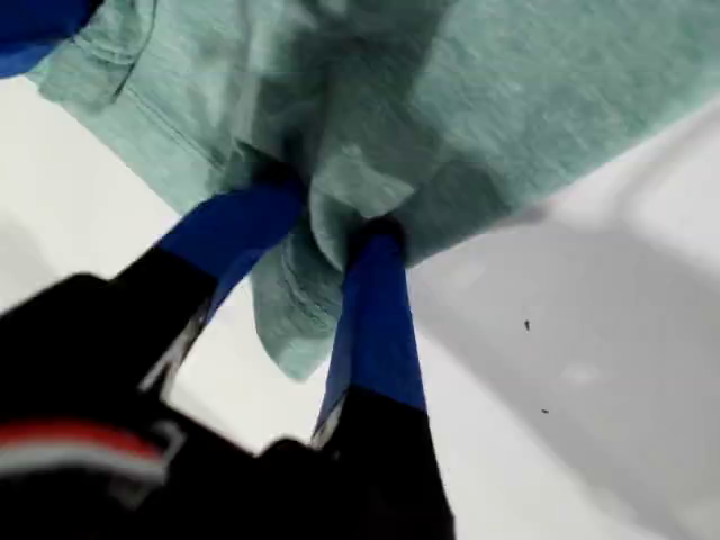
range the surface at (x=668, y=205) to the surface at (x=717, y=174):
1.0 centimeters
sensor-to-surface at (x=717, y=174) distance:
10.0 centimeters
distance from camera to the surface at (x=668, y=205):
10.6 centimeters
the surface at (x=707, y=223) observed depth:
10.5 centimeters
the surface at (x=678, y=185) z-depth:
10.4 centimeters
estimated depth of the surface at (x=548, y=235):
11.9 centimeters
